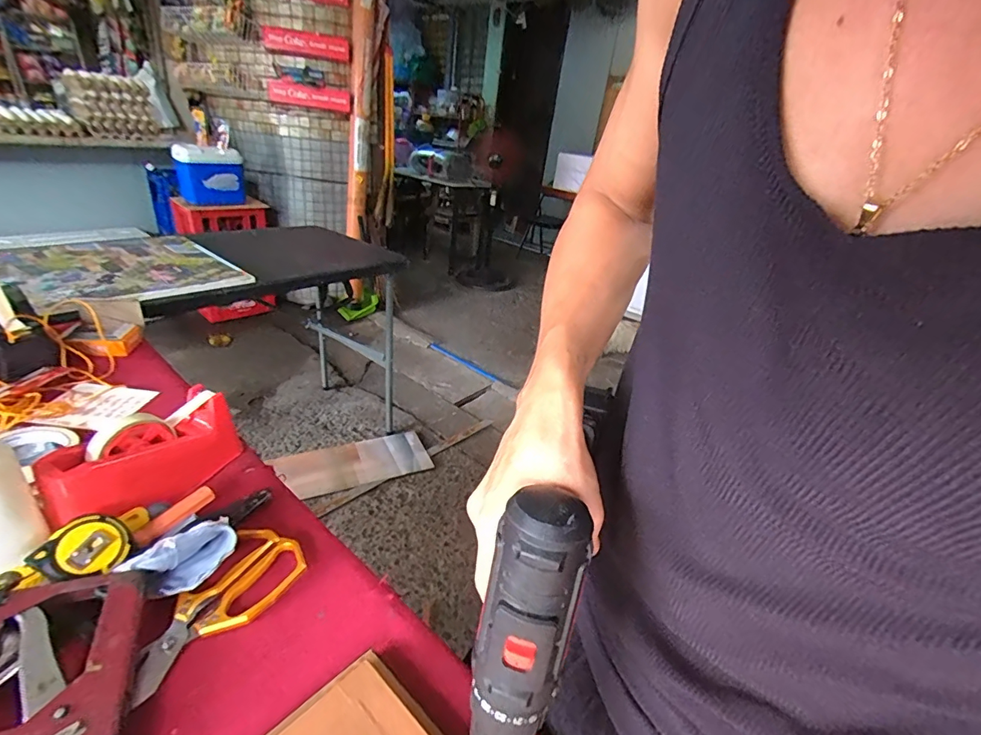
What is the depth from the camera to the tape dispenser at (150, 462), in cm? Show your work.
Edge pixels: (43, 510), (233, 422)
Real span parallel to the image plane ≈ 25.0 cm
Span in the image = √((233 - 43)² + (510 - 422)²) = 209 px
Focal length ≈ 460 px
Distance from the camera = focal length · real span / span in the image = 460 · 25.0 / 209 = 55.0 cm
